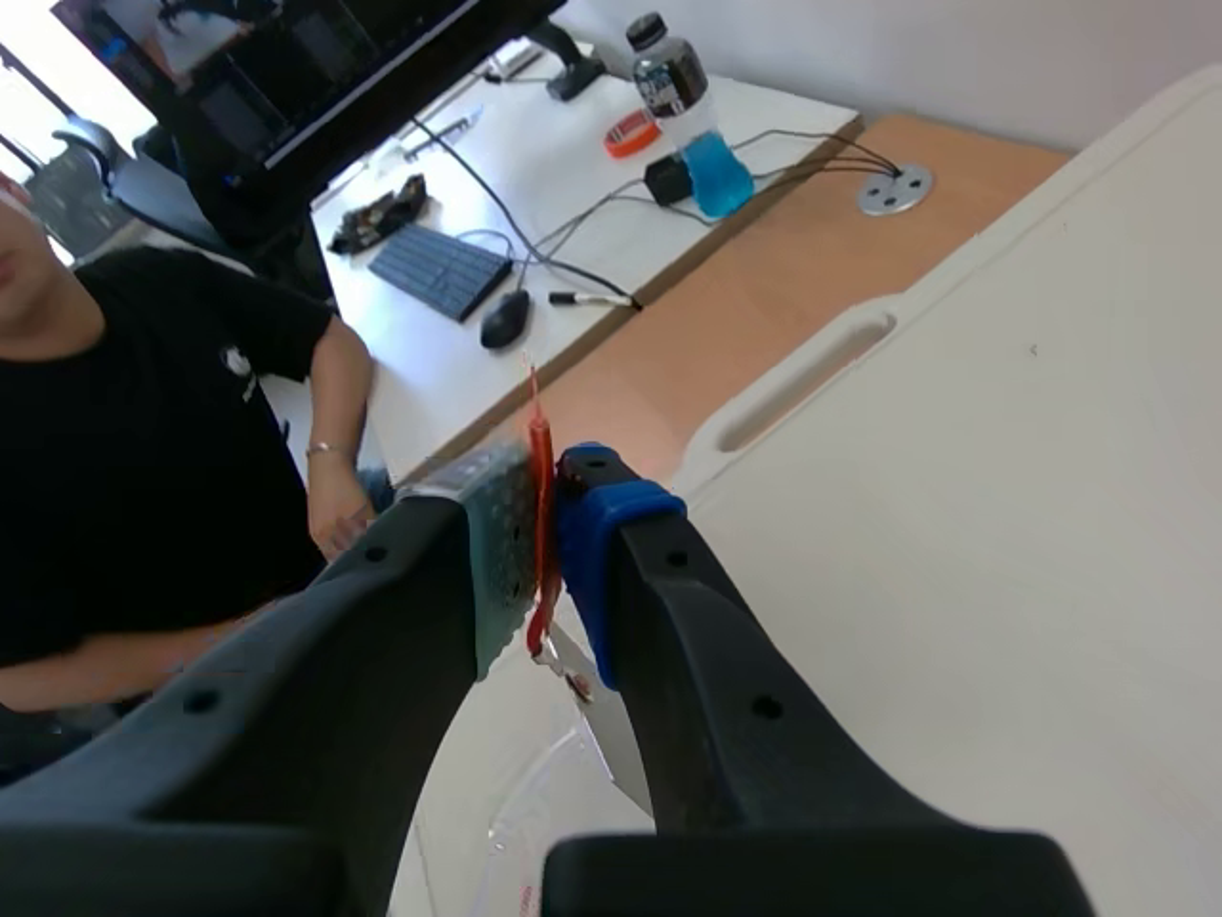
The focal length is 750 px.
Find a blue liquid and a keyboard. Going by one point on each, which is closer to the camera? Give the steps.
Blue liquid: at (722, 186), depth ≈ 86.7 cm
Keyboard: at (451, 276), depth ≈ 112.4 cm
Compare the depths: 86.7 < 112.4
Closer: blue liquid
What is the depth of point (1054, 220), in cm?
33.7
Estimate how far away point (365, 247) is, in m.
1.415
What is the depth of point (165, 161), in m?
2.699
